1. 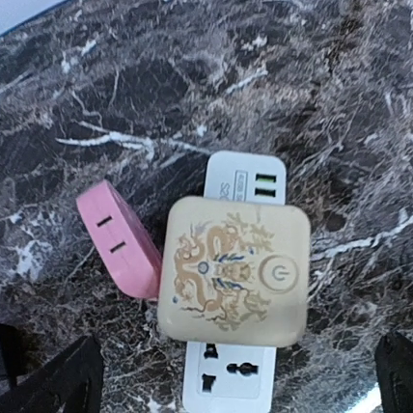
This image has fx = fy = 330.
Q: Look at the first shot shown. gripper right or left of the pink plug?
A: right
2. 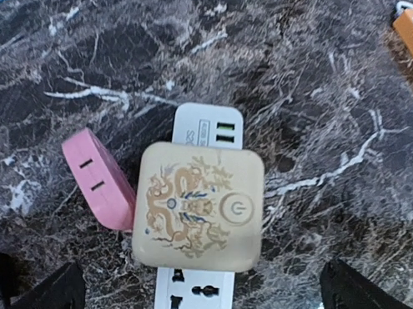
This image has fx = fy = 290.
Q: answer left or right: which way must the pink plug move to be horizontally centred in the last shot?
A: right
